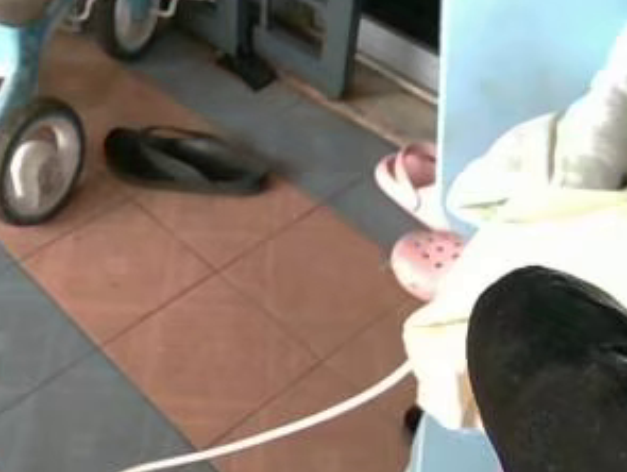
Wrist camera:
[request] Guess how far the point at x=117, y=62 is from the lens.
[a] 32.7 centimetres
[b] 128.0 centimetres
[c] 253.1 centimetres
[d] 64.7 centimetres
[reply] b
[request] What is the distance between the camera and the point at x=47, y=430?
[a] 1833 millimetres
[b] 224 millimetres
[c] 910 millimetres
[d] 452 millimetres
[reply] c
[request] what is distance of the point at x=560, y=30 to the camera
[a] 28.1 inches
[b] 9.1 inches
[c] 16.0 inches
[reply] c
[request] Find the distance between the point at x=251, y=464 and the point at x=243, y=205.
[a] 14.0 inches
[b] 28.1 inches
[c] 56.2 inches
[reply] a
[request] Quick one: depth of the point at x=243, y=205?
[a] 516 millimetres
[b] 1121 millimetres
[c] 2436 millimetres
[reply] b
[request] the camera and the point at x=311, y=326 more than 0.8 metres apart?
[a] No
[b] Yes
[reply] b
